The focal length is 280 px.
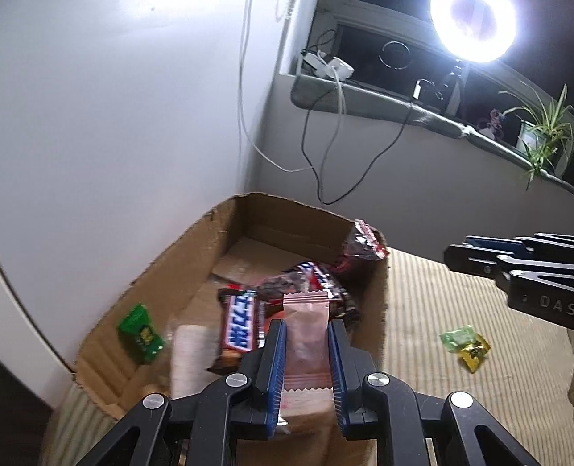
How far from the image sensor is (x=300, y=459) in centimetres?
13.7

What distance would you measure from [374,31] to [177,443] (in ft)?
4.96

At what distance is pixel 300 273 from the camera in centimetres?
24.9

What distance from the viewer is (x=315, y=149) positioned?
64.5 cm

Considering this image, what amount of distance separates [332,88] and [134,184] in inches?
19.28

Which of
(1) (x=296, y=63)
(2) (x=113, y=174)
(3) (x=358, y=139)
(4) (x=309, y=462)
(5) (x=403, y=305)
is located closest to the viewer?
(4) (x=309, y=462)

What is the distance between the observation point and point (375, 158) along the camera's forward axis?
2.053 feet

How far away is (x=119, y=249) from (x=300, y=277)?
179 millimetres

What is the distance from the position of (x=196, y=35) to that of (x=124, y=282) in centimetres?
27.9

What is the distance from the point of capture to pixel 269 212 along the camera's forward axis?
31.8cm

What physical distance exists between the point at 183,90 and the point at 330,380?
0.31 m

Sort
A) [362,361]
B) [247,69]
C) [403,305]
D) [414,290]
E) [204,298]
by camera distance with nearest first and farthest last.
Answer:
[362,361]
[204,298]
[403,305]
[414,290]
[247,69]

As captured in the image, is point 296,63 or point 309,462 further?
point 296,63

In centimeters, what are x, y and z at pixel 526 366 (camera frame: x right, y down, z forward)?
(29.9, 16.1, 21.4)

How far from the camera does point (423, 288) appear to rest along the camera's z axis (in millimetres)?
312

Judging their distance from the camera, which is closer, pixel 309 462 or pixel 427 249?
pixel 309 462

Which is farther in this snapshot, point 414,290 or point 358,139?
point 358,139

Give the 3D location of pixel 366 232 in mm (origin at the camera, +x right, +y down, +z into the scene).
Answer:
(80, -1, 269)

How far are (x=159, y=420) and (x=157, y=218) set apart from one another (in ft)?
0.90

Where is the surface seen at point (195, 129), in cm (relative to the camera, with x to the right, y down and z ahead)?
(-12.0, -13.6, 32.7)

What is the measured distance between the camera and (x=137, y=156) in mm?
227

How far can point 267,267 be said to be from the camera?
0.963 ft

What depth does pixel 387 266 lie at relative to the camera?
23.0 centimetres
